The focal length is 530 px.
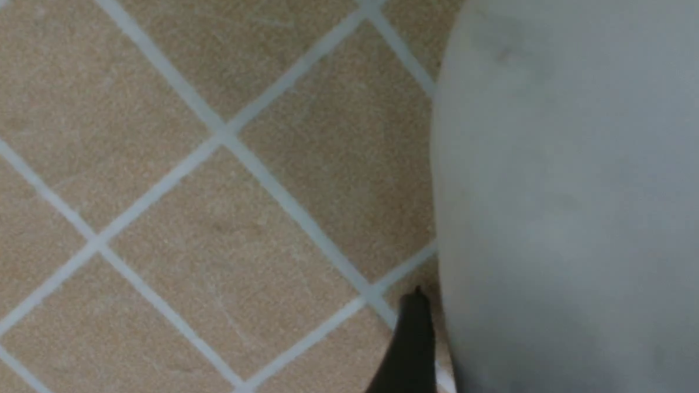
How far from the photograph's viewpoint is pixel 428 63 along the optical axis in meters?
0.11

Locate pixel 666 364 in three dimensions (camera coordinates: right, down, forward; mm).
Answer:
(46, 24, 75)

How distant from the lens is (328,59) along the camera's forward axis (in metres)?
0.11

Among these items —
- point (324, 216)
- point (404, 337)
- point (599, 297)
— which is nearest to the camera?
point (599, 297)

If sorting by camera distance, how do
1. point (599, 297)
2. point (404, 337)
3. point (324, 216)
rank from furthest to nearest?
1. point (324, 216)
2. point (404, 337)
3. point (599, 297)

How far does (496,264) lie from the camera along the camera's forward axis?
8.2 cm

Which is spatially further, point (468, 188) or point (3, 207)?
point (3, 207)

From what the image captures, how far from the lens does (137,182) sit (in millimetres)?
121

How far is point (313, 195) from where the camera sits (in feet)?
0.40

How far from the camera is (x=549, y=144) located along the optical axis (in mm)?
77

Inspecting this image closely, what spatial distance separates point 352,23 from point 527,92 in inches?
1.85

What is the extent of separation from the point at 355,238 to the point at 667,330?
6.6cm

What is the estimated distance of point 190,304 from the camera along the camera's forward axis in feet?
0.42

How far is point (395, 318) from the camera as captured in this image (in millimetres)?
128

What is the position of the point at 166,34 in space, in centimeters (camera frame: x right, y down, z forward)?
(-3.8, -3.4, 11.3)

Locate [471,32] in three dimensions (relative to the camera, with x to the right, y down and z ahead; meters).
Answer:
(0.020, -0.027, 0.087)

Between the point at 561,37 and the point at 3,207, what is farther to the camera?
the point at 3,207

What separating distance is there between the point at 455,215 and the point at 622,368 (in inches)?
1.31

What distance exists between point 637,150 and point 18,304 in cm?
13.5

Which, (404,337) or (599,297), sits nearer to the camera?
(599,297)

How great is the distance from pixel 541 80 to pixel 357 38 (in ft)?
0.15

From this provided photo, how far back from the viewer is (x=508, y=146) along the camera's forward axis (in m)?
0.08

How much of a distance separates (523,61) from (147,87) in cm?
7.9
